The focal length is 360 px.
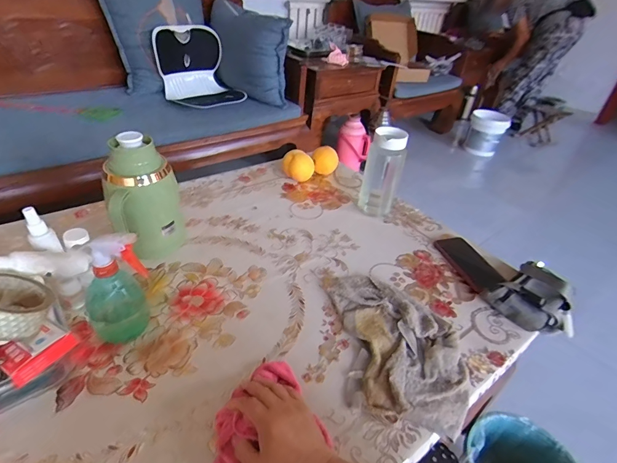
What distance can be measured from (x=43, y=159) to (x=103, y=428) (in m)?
1.249

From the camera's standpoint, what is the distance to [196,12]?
1761 millimetres

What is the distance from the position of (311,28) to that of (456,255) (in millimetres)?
2087

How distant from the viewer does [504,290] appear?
26.62 inches

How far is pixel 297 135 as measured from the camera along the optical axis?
73.42 inches

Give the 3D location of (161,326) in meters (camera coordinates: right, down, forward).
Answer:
(-0.241, 0.156, 0.586)

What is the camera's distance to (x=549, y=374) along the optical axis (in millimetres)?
1228

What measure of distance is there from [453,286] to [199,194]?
0.635 meters

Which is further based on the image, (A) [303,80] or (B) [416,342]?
(A) [303,80]

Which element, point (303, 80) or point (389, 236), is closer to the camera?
point (389, 236)

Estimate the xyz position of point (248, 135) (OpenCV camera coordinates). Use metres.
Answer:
(-0.300, -0.483, 1.798)

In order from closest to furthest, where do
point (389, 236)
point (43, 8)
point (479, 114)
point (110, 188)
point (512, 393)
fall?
point (110, 188) < point (389, 236) < point (512, 393) < point (43, 8) < point (479, 114)

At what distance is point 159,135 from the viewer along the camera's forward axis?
5.458ft

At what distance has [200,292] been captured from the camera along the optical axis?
651 millimetres

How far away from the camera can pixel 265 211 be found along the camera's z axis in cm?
87.1

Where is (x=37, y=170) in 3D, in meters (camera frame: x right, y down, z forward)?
(-1.010, -0.226, 1.334)

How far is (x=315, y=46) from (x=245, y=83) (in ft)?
1.767

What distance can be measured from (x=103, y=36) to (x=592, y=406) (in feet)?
7.954

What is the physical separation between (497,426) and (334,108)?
1.547 meters

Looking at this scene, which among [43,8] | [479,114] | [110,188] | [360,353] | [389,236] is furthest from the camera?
[479,114]

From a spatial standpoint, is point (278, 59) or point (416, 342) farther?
point (278, 59)

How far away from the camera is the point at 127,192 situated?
0.611 meters

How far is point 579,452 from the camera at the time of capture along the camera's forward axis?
114.6cm
